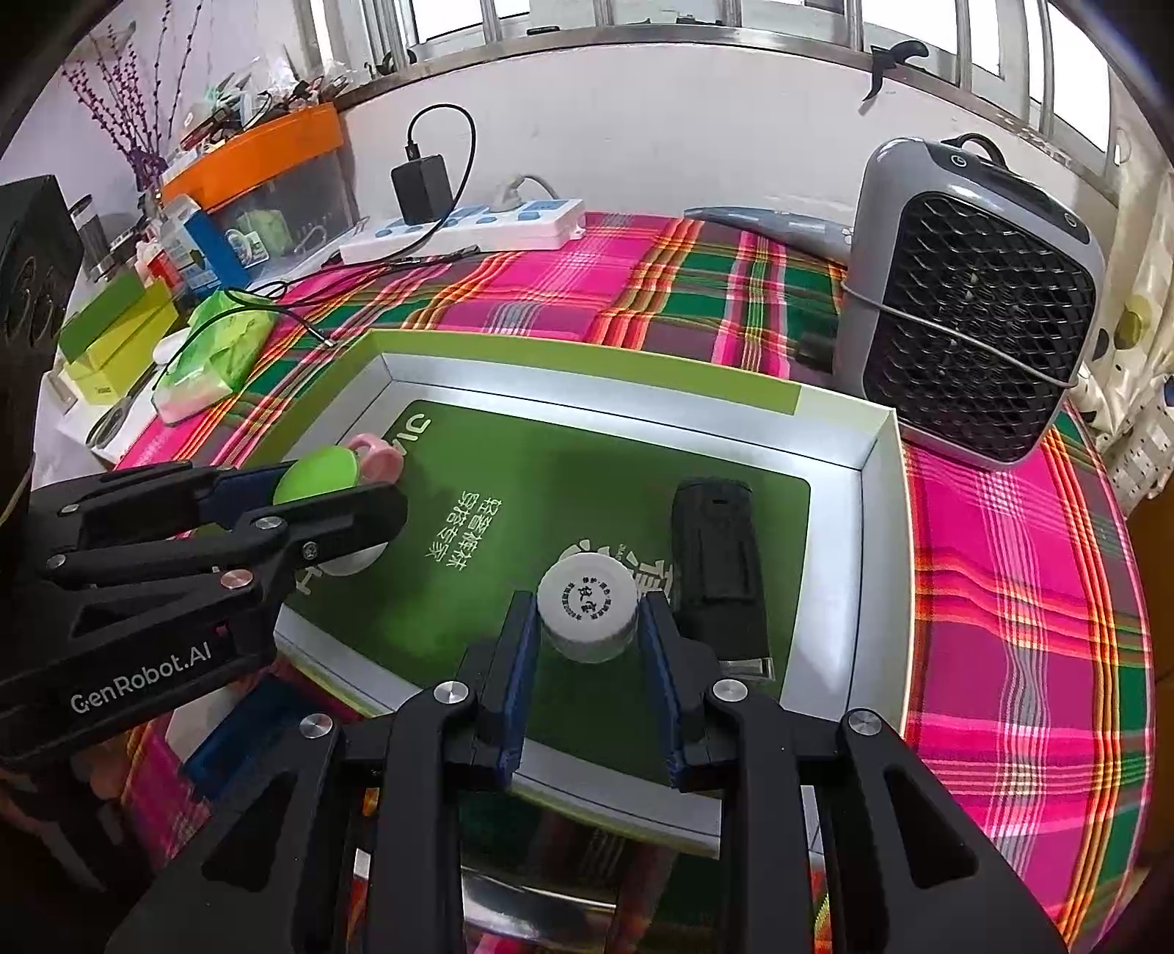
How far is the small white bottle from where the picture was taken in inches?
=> ~4.4 inches.
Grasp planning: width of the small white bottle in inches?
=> ~1.0 inches.
